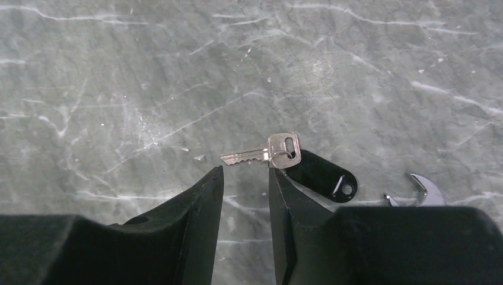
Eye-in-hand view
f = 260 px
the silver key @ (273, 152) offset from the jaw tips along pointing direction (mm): 24
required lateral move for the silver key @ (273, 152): right
